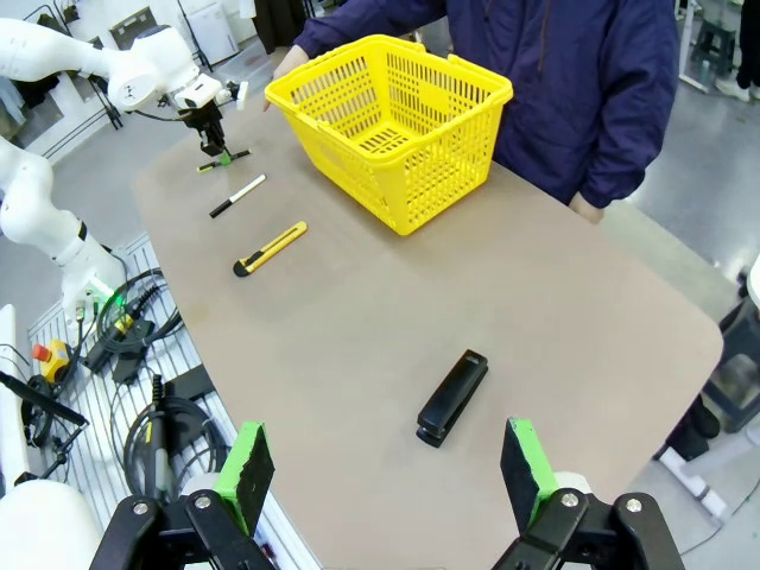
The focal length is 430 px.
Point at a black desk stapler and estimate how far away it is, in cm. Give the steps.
Pixel: (447, 403)
Opposite edges: (422, 440), (479, 354)
Size in the image = √((479 − 422)² + (440 − 354)²) = 103 px
Actual size ≈ 12.1 cm
Depth = focal length × actual size ÷ size in the image = 430 × 12.1 ÷ 103 = 50.5 cm
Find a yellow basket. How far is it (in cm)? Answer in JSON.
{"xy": [397, 121], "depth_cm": 82.3}
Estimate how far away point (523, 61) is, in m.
0.606
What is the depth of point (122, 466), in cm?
66.3
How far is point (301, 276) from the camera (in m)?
0.662
